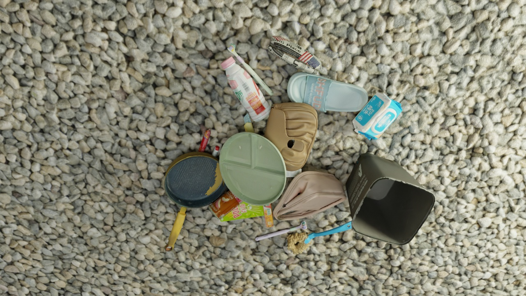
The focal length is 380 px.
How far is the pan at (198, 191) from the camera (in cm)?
120.8
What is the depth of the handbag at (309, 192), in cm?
120.7
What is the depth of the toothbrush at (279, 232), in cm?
132.4
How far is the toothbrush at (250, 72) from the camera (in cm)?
109.3
